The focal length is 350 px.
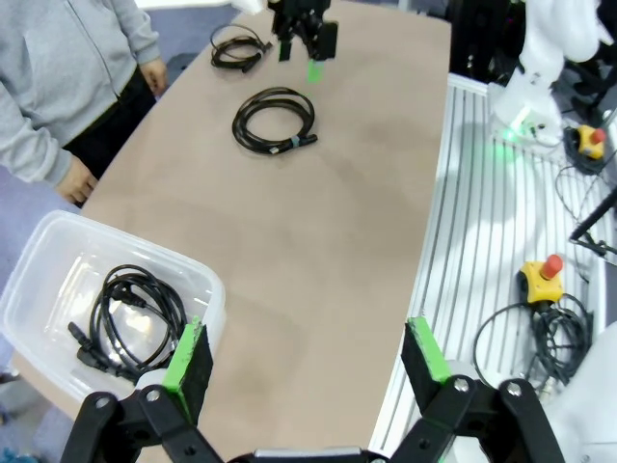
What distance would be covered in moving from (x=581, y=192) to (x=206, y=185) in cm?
91.9

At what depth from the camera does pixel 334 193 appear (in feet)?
1.831

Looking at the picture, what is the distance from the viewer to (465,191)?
728 millimetres

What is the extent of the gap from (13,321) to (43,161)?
0.330m

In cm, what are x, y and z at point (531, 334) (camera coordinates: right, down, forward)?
(44.7, 18.9, 57.6)

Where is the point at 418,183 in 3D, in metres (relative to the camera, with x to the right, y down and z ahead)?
(0.189, -0.092, 0.562)

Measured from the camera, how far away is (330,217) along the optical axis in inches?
21.21

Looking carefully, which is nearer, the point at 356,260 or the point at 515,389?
the point at 515,389

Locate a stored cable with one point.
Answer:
[135, 317]

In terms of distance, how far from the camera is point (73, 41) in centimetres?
51.8

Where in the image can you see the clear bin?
[207,290]

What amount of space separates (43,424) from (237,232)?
1.566m

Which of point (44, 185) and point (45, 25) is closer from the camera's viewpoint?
point (45, 25)

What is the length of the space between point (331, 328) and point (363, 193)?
0.224m

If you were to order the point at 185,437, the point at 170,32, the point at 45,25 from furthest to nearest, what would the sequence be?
the point at 170,32 > the point at 45,25 > the point at 185,437

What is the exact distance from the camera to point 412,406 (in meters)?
0.537

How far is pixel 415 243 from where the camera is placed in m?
0.513

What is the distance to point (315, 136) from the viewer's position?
1.968 feet

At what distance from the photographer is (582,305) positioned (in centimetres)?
58.9
